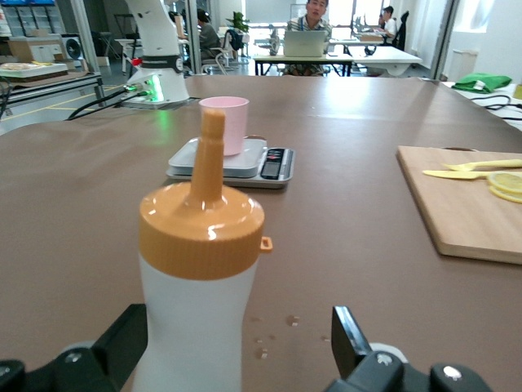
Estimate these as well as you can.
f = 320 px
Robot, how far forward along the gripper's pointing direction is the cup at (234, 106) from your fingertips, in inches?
Estimated 13.0 inches.
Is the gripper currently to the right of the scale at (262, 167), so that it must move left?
No.
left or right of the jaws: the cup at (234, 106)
Pretty sure it's left.
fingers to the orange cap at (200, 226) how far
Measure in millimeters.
66 millimeters away.
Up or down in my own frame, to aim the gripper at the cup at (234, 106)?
It's up.
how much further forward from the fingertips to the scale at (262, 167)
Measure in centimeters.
The scale at (262, 167): 37.2 centimeters.
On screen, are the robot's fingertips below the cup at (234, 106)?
Yes.
